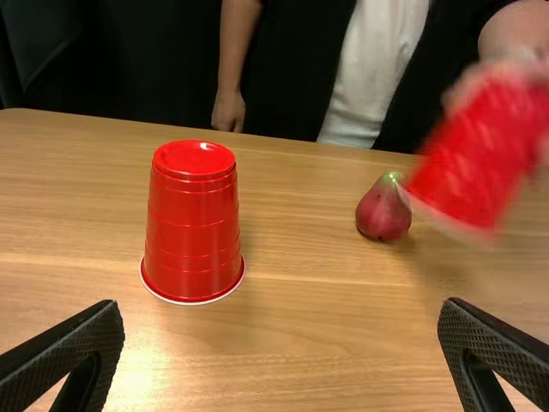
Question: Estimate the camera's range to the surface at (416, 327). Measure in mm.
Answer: approximately 294 millimeters

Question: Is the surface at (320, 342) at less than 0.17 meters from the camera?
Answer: no

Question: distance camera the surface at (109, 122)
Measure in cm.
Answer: approximately 56.1 centimeters

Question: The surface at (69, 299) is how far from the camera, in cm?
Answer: approximately 26.5 centimeters

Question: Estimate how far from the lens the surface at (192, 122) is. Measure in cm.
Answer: approximately 70.6 centimeters

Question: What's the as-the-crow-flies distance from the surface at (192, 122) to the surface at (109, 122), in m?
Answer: approximately 0.182 meters

